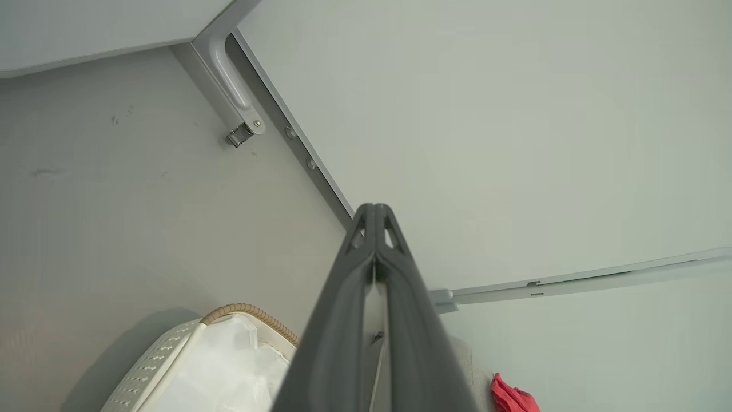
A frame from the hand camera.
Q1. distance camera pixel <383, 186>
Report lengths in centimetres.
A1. Close to 70.1 centimetres.

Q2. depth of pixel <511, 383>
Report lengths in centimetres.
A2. It's 106.0 centimetres away.

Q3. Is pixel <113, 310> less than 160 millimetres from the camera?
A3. No

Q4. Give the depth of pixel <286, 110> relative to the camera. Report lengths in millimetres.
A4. Pixel <286, 110> sits about 645 millimetres away.

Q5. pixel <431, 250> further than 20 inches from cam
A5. Yes

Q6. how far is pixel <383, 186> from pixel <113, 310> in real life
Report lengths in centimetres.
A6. I get 54.0 centimetres.

